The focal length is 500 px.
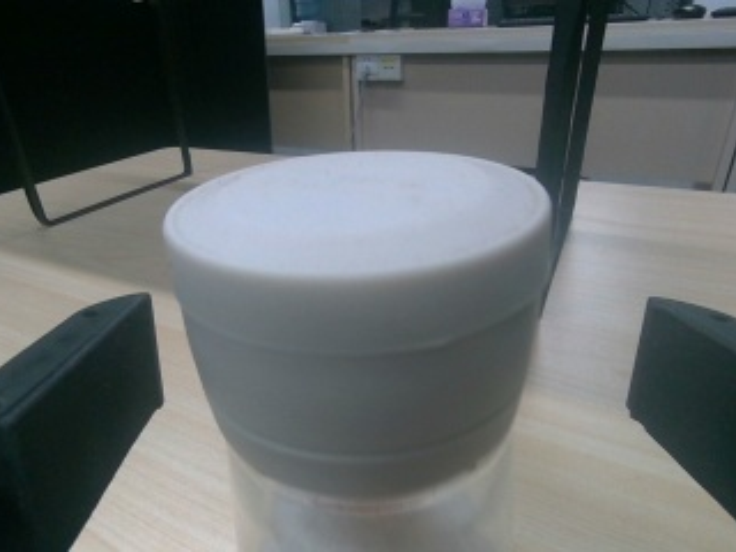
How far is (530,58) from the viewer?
1560 mm

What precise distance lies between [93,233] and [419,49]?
1.479 meters

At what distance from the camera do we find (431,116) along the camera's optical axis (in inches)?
69.96

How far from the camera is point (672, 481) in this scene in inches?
8.38

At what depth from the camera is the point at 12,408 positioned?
0.187 ft

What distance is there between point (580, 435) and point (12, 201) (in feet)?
2.074

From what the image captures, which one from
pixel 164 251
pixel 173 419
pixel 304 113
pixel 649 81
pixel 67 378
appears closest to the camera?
pixel 67 378

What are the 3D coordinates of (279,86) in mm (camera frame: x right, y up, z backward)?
(-358, 765, -2003)

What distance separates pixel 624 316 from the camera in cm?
33.1

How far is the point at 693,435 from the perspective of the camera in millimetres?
84

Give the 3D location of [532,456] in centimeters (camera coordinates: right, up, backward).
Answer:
(7.3, -8.1, -22.6)

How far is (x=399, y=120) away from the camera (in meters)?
1.842

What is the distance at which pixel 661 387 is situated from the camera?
90 mm

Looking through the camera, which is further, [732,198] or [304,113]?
[304,113]

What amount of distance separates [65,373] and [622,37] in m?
1.678

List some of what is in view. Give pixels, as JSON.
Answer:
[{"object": "white-lidded jar", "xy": [359, 286]}]

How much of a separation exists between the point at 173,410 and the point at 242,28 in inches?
54.90

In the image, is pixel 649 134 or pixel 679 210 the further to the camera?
pixel 649 134
